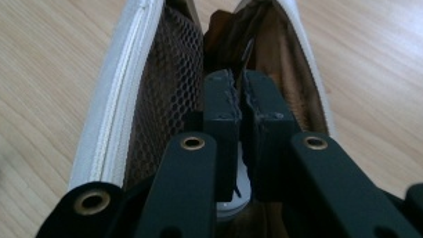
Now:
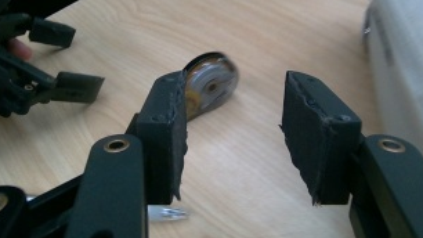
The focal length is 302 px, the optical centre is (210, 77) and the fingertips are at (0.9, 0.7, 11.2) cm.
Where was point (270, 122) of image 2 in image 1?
[33, 219]
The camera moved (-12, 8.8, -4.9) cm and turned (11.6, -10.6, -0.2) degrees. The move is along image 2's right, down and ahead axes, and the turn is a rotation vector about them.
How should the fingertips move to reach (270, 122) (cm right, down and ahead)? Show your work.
Same point in image 1: (33, 219)
Lens distortion: small
Corrected for the turn = (33, 219) rotated by (-11.6, 10.6, 0.2) degrees = (85, 284)
Disparity in x = 85 - 270 = -185 px
Pixels from centre = 85 - 210 = -125 px
Depth = (focal length * move right - pixels from centre * move ahead) / disparity = (302 * (-12) - (-125) * (-4.9)) / (-185) = (-3624 - 612.5) / (-185) = -4236.5 / (-185) = 22.9 cm
Right of the camera = (x - centre x) * depth / focal length = (270 - 210) * 22.9 / 302 = 4.5 cm
Down from the camera = (y - centre y) * depth / focal length = (122 - 77) * 22.9 / 302 = 3.4 cm
From the fingertips = (right, down, depth) - fingertips = (4.5, 3.4, 22.9) - (0.9, 0.7, 11.2) = (3.6, 2.7, 11.7) cm
Between the fingers? no
